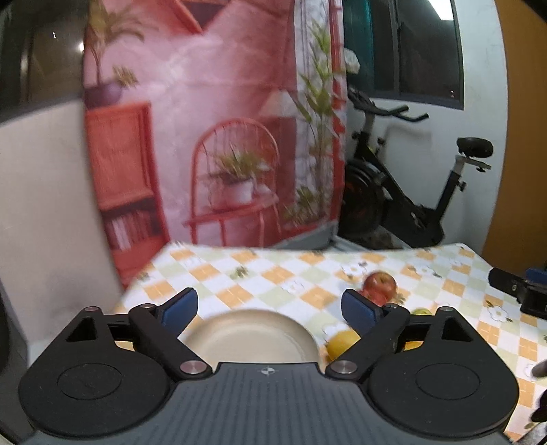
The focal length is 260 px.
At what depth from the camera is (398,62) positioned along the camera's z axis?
129.6 centimetres

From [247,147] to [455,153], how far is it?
3.907 feet

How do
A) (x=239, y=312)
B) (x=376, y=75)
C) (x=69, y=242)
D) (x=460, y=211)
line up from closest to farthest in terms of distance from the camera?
(x=239, y=312) → (x=69, y=242) → (x=460, y=211) → (x=376, y=75)

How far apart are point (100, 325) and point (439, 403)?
0.345ft

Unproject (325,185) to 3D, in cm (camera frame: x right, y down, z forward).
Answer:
(30.9, -25.0, 134.2)

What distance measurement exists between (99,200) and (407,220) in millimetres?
1404

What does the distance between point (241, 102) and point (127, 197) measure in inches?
20.79

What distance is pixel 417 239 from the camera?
126.1 cm

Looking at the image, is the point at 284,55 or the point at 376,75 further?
the point at 376,75

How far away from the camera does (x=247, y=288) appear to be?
19.39 inches

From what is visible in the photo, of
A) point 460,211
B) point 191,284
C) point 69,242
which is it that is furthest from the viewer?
point 460,211

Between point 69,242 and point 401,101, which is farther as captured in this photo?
point 401,101

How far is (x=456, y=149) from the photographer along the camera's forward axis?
112.7cm

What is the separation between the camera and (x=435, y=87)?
1.177 metres

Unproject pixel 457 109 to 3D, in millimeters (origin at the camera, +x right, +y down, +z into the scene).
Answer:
(1101, -710, 1049)

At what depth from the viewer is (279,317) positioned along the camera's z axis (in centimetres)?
38.4

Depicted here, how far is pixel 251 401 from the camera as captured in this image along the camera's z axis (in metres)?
0.048

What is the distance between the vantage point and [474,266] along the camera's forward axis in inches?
20.10

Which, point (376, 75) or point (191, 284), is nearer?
point (191, 284)

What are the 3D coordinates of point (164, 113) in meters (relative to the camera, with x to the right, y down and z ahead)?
(-0.325, -0.371, 0.698)

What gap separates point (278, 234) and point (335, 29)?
1158mm

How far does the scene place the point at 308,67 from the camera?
39.58 inches

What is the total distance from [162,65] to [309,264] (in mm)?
734
